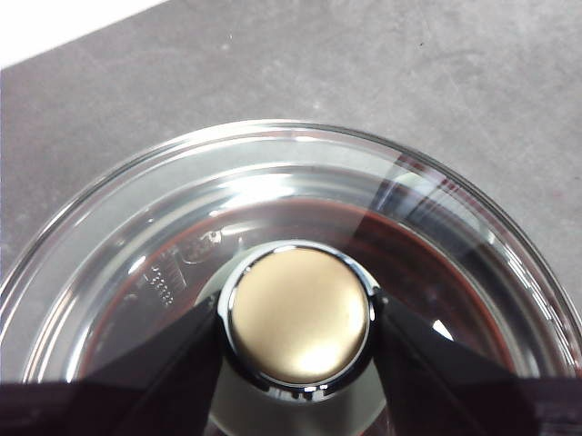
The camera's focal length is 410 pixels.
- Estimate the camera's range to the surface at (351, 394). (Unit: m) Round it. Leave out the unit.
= 0.12
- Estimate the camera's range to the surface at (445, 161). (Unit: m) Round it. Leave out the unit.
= 0.44
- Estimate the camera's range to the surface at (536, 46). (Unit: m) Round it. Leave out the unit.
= 0.55
